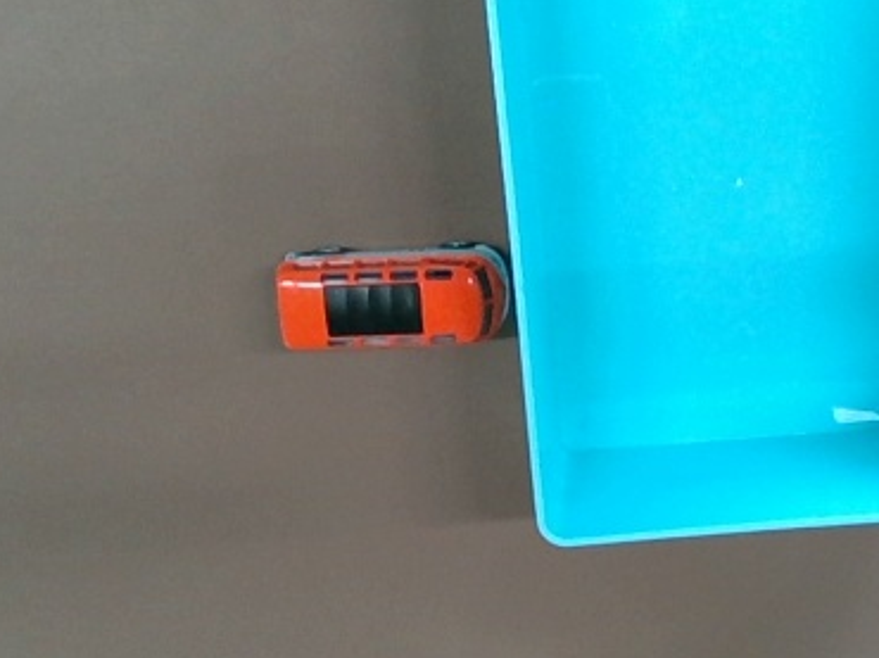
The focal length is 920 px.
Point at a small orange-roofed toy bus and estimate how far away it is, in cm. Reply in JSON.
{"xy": [343, 295], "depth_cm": 47.6}
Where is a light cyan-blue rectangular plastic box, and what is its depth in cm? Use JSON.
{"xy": [775, 22], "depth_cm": 48.3}
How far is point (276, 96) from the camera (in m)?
0.50
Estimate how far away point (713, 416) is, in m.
0.55
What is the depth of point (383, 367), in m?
0.55
